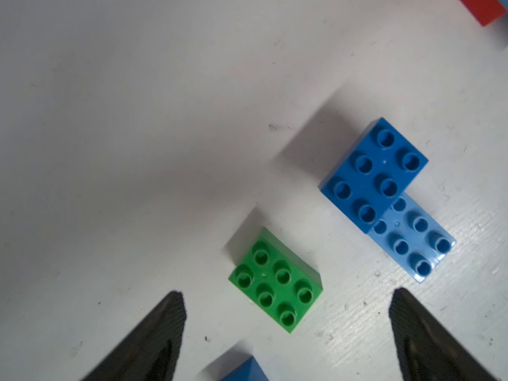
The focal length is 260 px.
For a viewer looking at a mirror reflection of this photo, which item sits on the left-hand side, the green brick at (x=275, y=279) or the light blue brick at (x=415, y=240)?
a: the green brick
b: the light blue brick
b: the light blue brick
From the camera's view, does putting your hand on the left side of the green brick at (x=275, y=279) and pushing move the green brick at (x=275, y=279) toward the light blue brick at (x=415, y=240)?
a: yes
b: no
a: yes
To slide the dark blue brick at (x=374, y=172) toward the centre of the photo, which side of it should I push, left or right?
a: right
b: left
a: right
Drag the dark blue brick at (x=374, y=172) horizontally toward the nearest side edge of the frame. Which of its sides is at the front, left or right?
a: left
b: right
b: right
